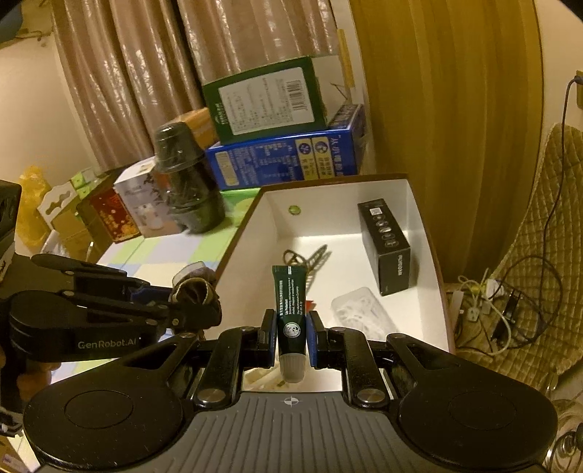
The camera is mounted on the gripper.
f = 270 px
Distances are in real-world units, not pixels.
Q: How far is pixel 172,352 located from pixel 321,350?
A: 52 mm.
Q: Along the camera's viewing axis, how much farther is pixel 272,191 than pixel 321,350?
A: 361 mm.
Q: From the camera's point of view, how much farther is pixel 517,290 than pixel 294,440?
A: 495 mm.
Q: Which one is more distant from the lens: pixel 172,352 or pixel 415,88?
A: Pixel 415,88.
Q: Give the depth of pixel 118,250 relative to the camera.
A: 657 mm.
